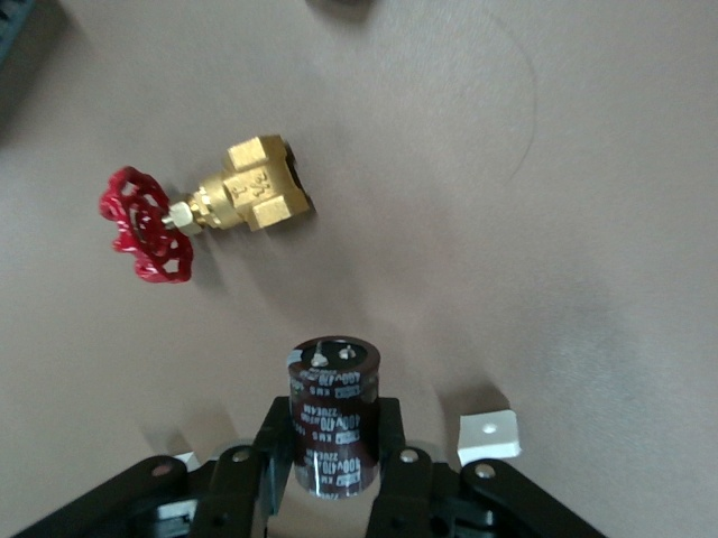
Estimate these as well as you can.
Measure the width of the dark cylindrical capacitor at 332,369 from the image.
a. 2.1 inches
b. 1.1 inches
b
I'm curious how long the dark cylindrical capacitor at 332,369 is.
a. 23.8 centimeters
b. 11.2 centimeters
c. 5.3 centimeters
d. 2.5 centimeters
c
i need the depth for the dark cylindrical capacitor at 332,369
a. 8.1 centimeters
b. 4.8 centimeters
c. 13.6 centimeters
c
